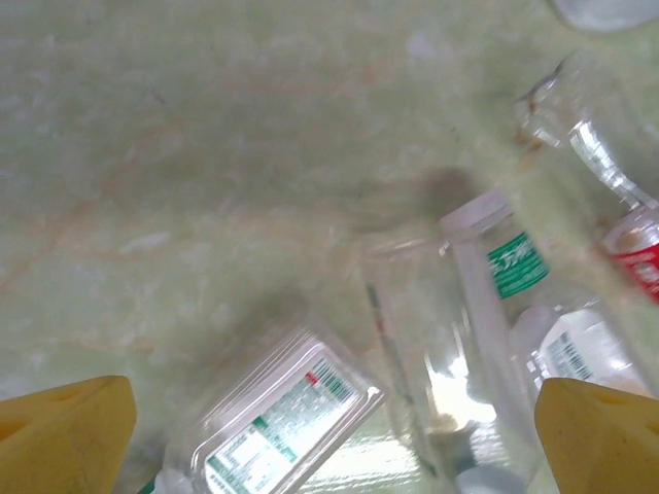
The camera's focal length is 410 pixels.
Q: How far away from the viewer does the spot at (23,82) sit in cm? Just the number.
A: 23.1
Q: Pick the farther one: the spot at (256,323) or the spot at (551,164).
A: spot at (551,164)
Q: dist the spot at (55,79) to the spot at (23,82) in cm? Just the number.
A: 1.7
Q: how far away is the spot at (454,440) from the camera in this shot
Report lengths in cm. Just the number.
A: 24.8
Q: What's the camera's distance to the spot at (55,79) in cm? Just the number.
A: 23.4
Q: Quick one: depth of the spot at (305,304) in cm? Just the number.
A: 24.7
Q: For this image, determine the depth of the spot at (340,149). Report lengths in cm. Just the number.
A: 25.7
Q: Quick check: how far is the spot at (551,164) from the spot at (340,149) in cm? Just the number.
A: 14.9
